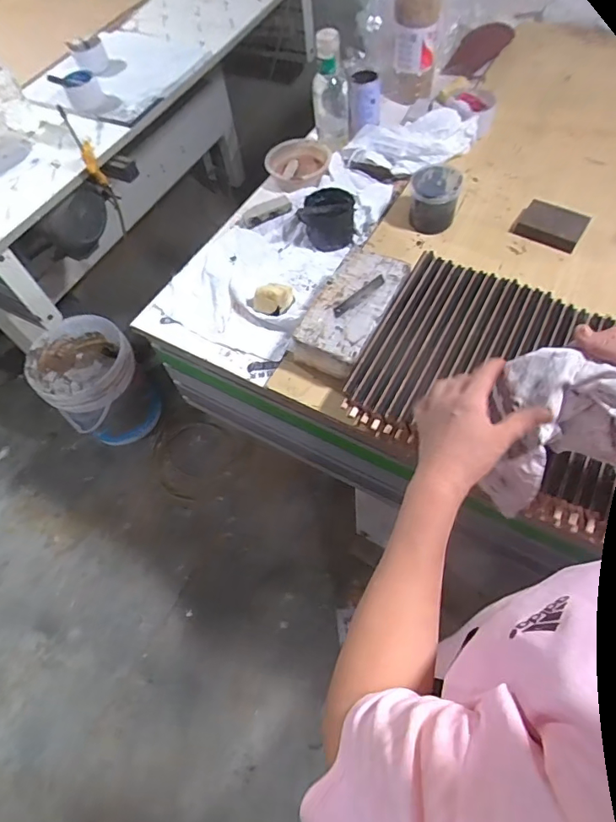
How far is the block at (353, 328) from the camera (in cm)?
72.2
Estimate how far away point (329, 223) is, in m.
0.82
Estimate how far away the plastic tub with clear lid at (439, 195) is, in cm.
83.1
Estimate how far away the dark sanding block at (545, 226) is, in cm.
81.8
